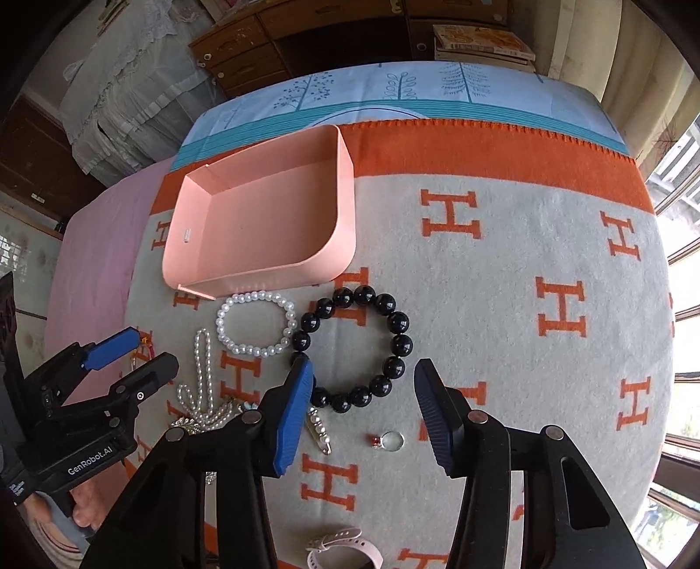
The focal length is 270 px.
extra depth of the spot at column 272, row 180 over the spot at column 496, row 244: 60 mm
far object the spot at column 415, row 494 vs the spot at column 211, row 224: the spot at column 211, row 224
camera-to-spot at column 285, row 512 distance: 177 mm
